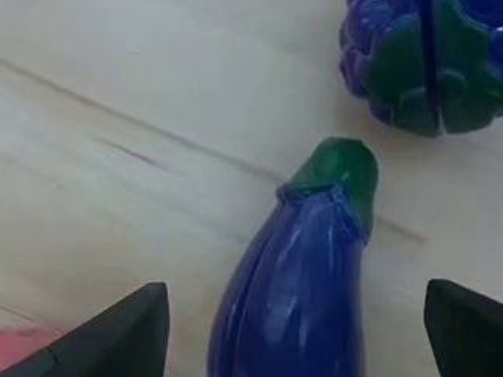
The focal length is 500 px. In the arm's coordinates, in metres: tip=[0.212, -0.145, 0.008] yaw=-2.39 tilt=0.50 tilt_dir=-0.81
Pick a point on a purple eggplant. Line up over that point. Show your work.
Purple eggplant: at (288, 325)
Going straight down, the gripper lands at: (299, 300)
Gap right in the image ≈ -0.003 m
Gap up in the image ≈ -0.005 m
Image right, in the arm's axes = (cos(yaw), sin(yaw)) = (cos(-2.39), sin(-2.39)) = (-0.731, -0.683)
Image up, in the arm's axes = (-sin(yaw), cos(yaw)) = (0.683, -0.731)
Move = gap right × image right + gap up × image up = -0.003 × (-0.731, -0.683) + (-0.005) × (0.683, -0.731) = (-0.001, 0.006) m
New position = tip + move = (0.212, -0.145) + (-0.001, 0.006) = (0.211, -0.139) m
Length of the move = √((-0.001)² + 0.006²) = 0.006 m
Lined up before moving (within 0.02 m)? 0.006 < 0.02, so yes
